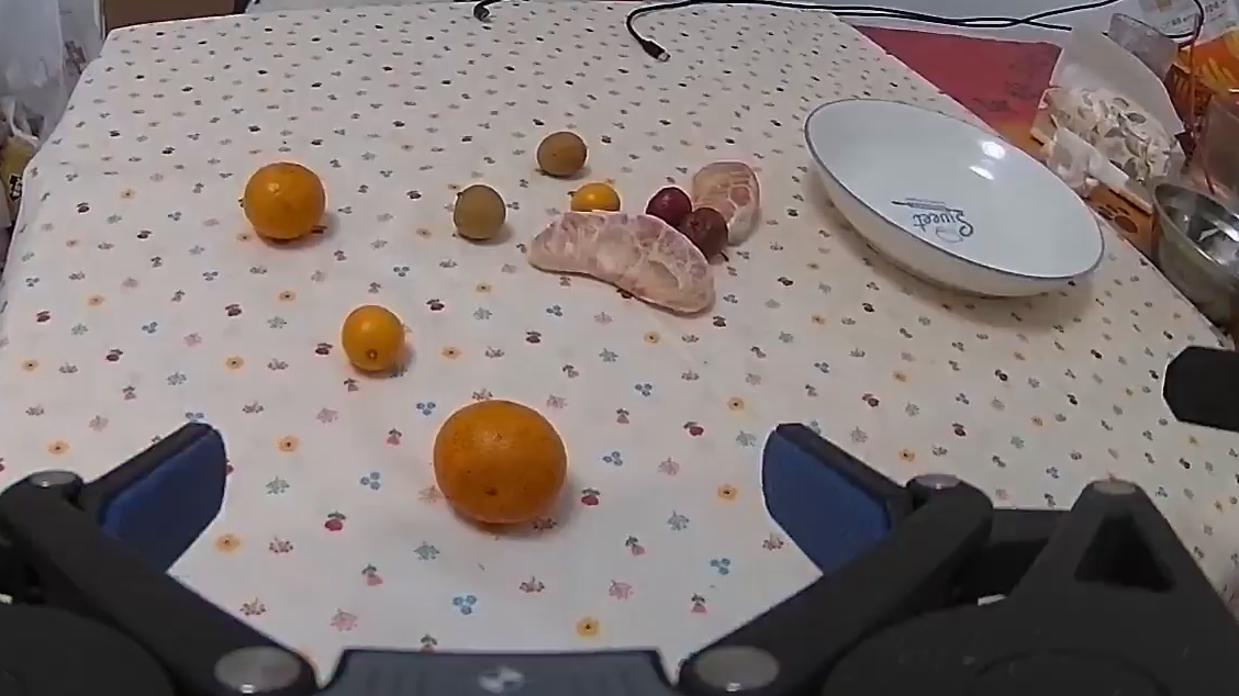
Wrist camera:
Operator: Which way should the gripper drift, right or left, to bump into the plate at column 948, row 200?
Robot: Right.
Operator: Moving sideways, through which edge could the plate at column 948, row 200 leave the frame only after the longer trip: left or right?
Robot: Left.
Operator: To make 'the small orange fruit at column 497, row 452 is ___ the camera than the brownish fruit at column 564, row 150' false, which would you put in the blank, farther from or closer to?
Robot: Farther from.
